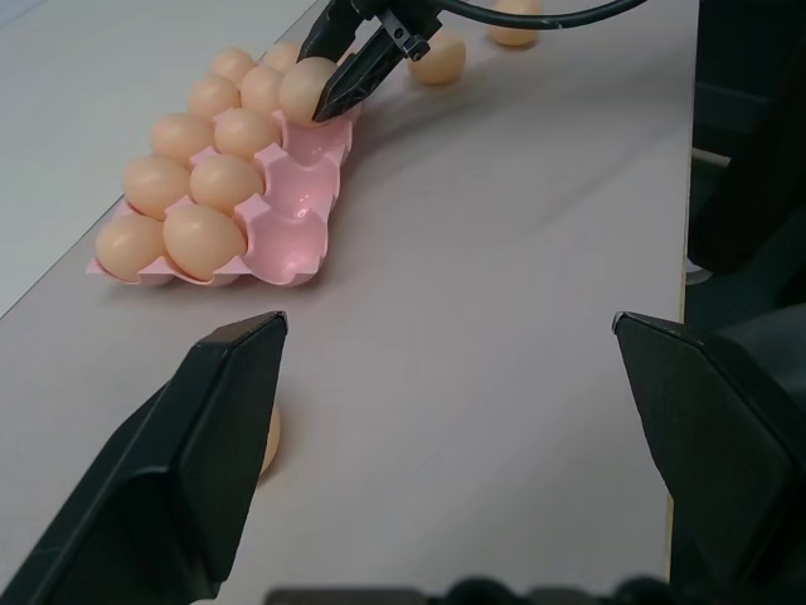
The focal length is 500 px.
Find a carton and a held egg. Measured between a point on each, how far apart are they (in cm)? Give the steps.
Carton: at (291, 202), depth ≈ 31.1 cm
Held egg: at (307, 88), depth ≈ 32.7 cm
Difference across the image ≈ 7.9 cm
Depth difference = 32.7 - 31.1 = 1.6 cm
Distance = sqrt(difference across the image^2 + depth difference^2) = sqrt(7.9^2 + 1.6^2) = 8.1 cm
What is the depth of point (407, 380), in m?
0.240
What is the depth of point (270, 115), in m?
0.334
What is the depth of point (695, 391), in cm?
7.6
